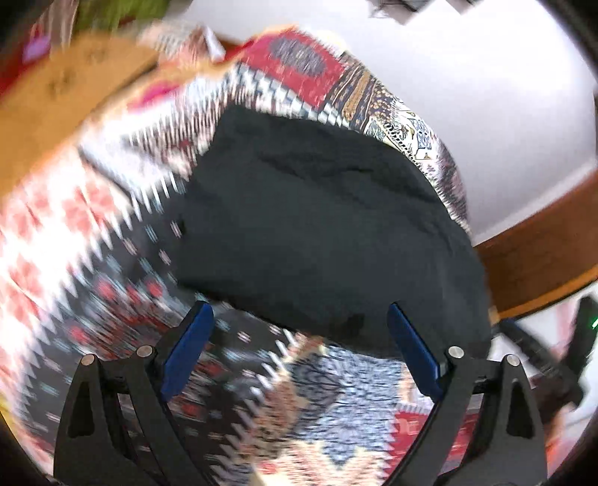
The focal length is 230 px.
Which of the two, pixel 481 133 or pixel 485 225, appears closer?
pixel 481 133

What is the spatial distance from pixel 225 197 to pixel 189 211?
2.8 centimetres

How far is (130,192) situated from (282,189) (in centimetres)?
11.7

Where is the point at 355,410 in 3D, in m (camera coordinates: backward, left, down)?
(-0.137, -0.043, 0.129)

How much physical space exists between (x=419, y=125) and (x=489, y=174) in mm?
1354

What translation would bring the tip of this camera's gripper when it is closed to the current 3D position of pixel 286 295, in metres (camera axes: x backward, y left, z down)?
(-0.017, 0.008, 0.001)

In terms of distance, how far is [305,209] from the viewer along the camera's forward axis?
0.17 m

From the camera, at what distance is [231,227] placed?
0.15 meters

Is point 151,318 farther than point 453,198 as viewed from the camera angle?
No

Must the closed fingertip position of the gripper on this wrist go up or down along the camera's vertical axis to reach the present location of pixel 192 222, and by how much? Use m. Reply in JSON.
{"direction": "up", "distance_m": 0.048}

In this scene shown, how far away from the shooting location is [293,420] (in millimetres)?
115

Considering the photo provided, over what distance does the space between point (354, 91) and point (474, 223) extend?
1.99 meters

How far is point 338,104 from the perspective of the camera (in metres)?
0.36

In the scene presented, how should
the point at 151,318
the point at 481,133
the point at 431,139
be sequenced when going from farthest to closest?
the point at 481,133
the point at 431,139
the point at 151,318

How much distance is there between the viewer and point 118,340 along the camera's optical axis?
0.10m

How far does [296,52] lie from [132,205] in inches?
15.42

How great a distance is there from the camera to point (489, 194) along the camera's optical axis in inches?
54.19

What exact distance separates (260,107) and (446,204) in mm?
527

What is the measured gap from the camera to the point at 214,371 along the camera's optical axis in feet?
0.37

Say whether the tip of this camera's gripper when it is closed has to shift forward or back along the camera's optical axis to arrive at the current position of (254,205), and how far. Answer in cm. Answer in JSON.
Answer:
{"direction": "forward", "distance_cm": 2.8}

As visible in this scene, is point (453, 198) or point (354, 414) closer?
point (354, 414)

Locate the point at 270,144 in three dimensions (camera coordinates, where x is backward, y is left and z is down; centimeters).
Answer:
(-17.8, 2.5, -8.1)

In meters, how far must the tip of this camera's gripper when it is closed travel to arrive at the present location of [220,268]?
0.05

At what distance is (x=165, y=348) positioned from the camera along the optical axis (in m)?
0.07

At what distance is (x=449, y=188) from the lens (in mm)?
551

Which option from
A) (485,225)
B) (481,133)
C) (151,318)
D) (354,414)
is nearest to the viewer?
(151,318)

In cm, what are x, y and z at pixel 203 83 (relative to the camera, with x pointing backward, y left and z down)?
(-25.5, 14.0, -23.1)
